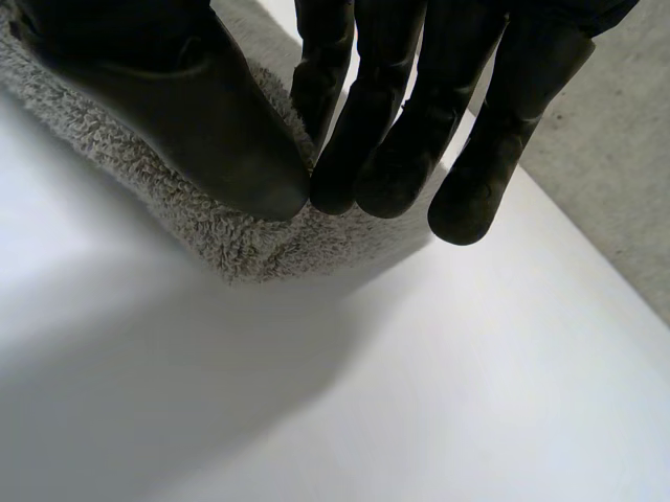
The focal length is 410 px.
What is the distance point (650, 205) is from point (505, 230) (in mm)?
220

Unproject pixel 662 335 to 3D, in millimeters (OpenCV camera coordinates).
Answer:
(401, 106, 495)

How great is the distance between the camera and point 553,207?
55.4 cm

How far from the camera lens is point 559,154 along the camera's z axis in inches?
21.95

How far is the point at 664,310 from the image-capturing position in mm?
525

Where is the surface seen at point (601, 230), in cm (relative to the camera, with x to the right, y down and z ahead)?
(36.2, -2.3, 54.8)

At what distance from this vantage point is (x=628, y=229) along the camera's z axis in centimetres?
53.0

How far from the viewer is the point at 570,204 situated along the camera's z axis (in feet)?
1.85

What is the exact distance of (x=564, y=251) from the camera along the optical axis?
1.633 feet

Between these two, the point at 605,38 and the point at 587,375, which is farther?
the point at 605,38

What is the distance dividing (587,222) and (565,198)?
4.3 cm

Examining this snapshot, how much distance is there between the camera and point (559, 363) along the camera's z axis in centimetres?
34.4

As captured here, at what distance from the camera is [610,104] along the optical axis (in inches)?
20.10

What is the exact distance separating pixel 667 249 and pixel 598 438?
333 millimetres

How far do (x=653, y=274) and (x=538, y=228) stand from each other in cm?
17.4

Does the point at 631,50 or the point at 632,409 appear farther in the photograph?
the point at 631,50

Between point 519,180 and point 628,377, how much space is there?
27.4cm

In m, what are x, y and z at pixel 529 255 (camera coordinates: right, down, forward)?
(0.214, 0.009, 0.445)

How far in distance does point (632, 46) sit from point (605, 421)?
43.5 cm

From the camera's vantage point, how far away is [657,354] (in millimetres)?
455
